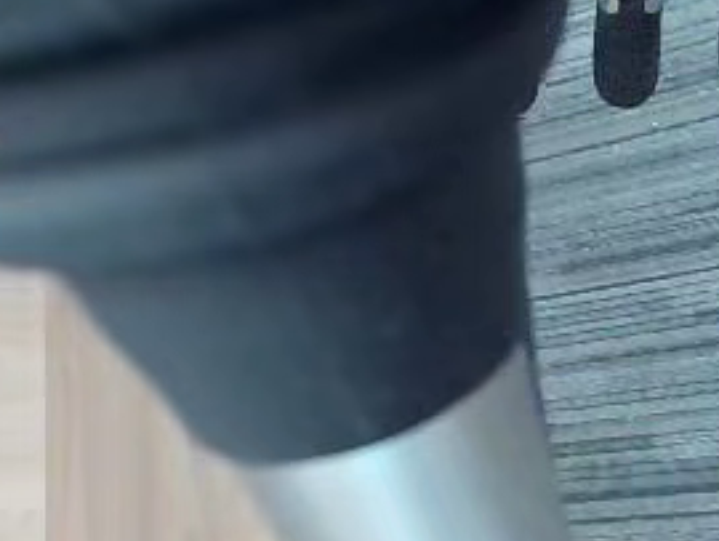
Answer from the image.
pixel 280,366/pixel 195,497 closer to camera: pixel 280,366
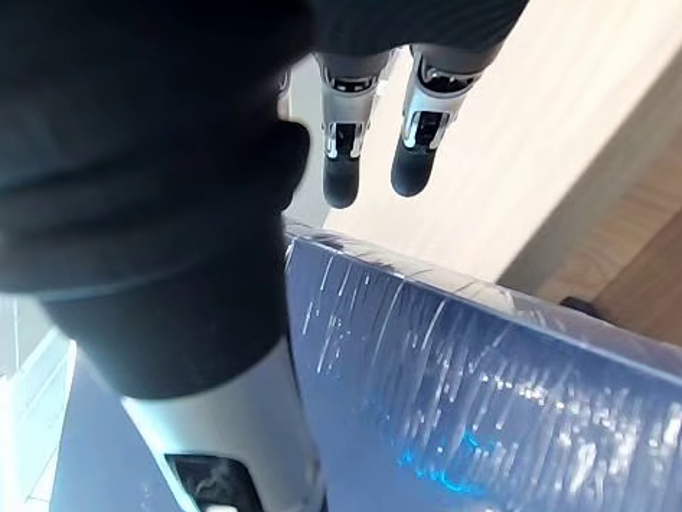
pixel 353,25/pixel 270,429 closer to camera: pixel 270,429
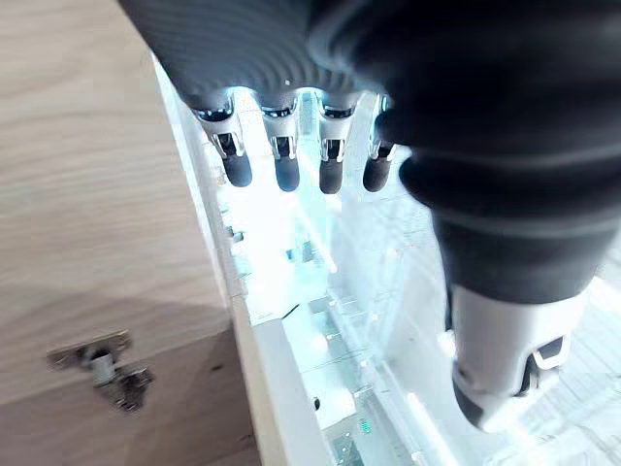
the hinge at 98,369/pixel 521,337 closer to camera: pixel 521,337
